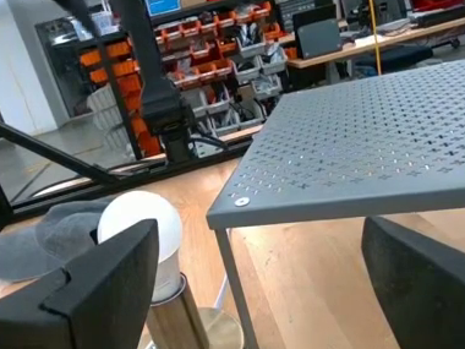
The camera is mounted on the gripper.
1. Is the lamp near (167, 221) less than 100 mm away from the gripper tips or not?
no
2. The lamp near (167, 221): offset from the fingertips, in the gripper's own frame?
46 mm to the left, then 74 mm down, then 145 mm forward
